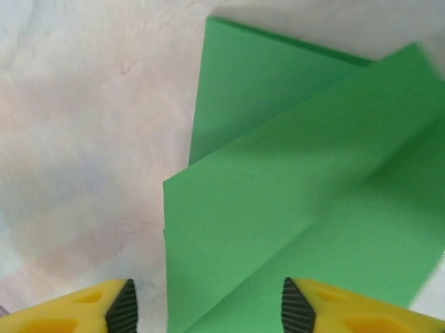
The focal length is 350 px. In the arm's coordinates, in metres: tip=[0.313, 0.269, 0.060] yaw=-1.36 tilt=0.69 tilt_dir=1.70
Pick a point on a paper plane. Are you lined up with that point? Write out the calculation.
Paper plane: at (323, 208)
Going straight down, the gripper lands at: (285, 226)
Gap right in the image ≈ 0.012 m
Gap up in the image ≈ 0.011 m
Image right, in the arm's axes = (cos(yaw), sin(yaw)) = (cos(-1.36), sin(-1.36)) = (0.209, -0.978)
Image up, in the arm's axes = (-sin(yaw), cos(yaw)) = (0.978, 0.209)
Move = gap right · image right + gap up · image up = 0.012 · (0.209, -0.978) + 0.011 · (0.978, 0.209) = (0.013, -0.009) m
New position = tip + move = (0.313, 0.269) + (0.013, -0.009) = (0.326, 0.260) m
Distance to move = √(0.013² + (-0.009)²) = 0.016 m
Lined up (within 0.02 m)? 0.016 < 0.02, so yes
